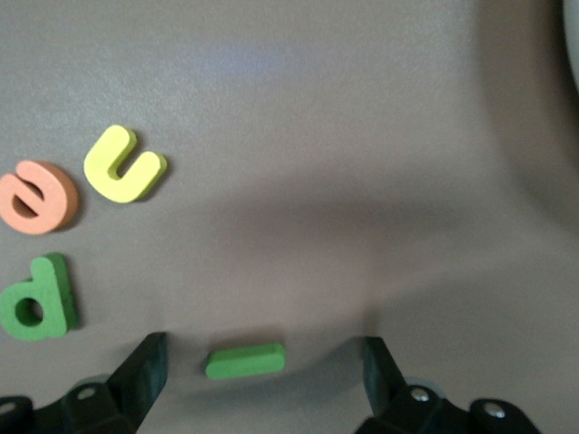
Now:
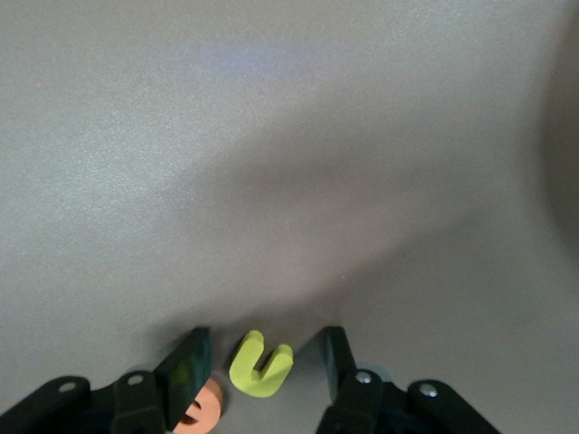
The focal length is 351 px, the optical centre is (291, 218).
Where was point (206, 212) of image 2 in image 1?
out of view
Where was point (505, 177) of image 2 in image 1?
[433, 17]
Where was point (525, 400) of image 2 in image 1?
[415, 284]
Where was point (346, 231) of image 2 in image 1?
[249, 38]
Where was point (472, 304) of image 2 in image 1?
[376, 156]
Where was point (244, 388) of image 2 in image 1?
[99, 187]
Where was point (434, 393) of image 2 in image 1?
on the gripper
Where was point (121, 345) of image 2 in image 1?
out of view
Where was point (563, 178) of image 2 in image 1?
[494, 33]
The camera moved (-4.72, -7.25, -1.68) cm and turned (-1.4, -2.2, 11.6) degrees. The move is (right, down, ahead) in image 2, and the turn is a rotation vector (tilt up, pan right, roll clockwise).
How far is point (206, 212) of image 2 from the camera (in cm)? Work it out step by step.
Match in image 1: out of view, so can't triangulate
Estimated depth: about 14.4 cm
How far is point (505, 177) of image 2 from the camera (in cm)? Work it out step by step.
Match in image 1: (433, 17)
Lens distortion: small
Without the rotation = (433, 17) rotated by (1.4, 2.2, -11.6) degrees = (405, -24)
Parallax in y = -24 - 177 = -201 px
Pixels from centre = -24 - 218 = -242 px
Depth = (focal length * move down - pixels from centre * move ahead) / parallax = (351 * (-7.25) - (-242) * (-1.68)) / (-201) = (-2544.75 - 406.56) / (-201) = -2951.31 / (-201) = 14.7 cm
